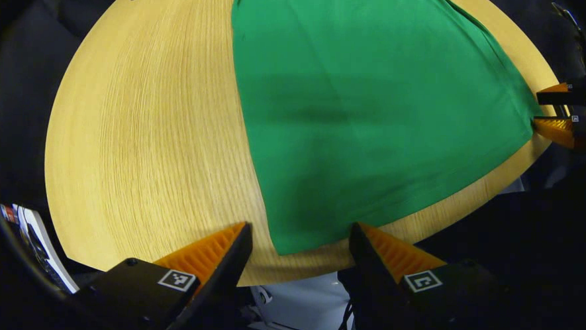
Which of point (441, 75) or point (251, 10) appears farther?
point (251, 10)

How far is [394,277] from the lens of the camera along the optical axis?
0.076m

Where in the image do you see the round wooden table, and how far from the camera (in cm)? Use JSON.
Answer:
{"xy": [150, 122], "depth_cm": 15.8}

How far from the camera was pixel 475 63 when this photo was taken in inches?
5.95

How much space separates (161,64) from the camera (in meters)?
0.168

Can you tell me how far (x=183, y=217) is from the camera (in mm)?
146

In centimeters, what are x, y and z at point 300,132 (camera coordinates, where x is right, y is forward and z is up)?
(0.5, 15.3, 2.7)

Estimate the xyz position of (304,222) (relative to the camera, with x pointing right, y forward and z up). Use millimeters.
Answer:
(7, 143, -46)

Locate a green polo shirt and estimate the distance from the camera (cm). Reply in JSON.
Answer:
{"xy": [361, 95], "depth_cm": 15.5}

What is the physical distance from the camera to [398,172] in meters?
0.145

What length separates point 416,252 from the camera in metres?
0.095

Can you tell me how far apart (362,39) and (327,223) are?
0.627 ft

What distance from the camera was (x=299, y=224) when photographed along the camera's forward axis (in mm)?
143

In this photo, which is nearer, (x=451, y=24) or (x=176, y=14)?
(x=451, y=24)

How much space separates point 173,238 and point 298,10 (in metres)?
0.281

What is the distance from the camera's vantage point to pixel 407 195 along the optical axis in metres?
0.142

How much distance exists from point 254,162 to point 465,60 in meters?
0.260

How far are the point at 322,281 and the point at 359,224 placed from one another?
3.010 feet

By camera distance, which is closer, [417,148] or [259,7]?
[417,148]
